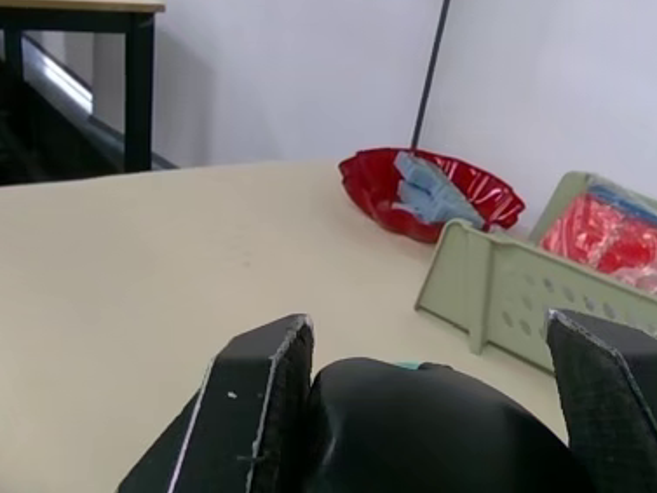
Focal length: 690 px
What's the distance to the green basket seen at (624, 290) from the camera position?
1) 15 cm
2) 51 cm
3) 28 cm
2
The spot at (520, 297) or the red bowl seen at (377, 190): which one is farther away from the camera?
1) the red bowl seen at (377, 190)
2) the spot at (520, 297)
1
How far is the green basket seen at (624, 290) from the red bowl seen at (377, 190)?
1) 104 cm
2) 40 cm
3) 65 cm
2
Which is farther away in this picture, the spot at (467, 326) or the spot at (478, 164)?
1) the spot at (478, 164)
2) the spot at (467, 326)
1
What depth would a depth sensor at the camera report for the spot at (636, 263)?
1) 34 cm
2) 63 cm
2
What's the distance from my viewpoint to the spot at (412, 490)?
1) 4 cm
2) 7 cm
3) 15 cm
4) 10 cm
2
depth check: the spot at (539, 267) beyond the spot at (264, 175)?
1) No
2) Yes
1
